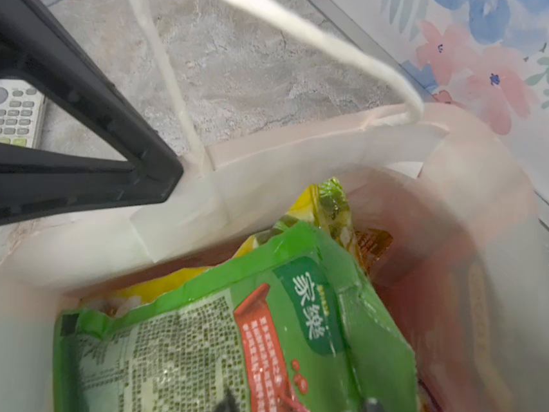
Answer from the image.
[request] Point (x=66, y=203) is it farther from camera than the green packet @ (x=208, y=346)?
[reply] no
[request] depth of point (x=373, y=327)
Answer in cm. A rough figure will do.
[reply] 15 cm
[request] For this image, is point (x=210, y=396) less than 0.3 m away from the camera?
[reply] yes
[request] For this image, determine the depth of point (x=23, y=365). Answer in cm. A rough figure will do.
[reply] 15 cm
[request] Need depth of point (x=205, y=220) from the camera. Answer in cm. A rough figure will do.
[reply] 18 cm
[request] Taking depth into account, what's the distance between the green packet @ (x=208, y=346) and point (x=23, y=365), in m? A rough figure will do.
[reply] 0.06 m
